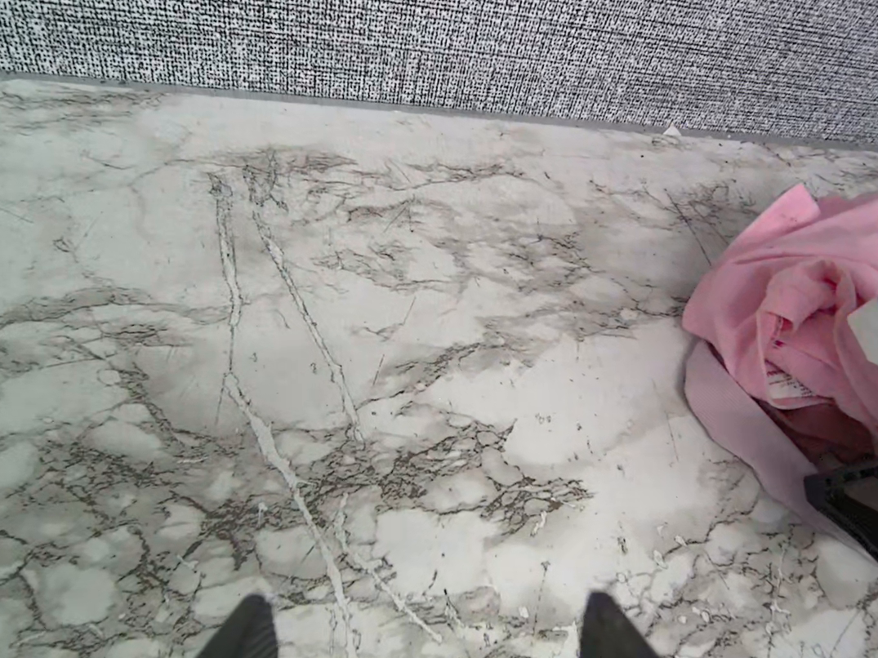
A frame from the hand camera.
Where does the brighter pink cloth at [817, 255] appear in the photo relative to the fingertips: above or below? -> Above.
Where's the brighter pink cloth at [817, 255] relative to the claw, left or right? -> right
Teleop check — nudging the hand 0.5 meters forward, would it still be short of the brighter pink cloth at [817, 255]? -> No.
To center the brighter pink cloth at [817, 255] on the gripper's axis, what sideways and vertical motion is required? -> Right: 0.239 meters; down: 0.030 meters.
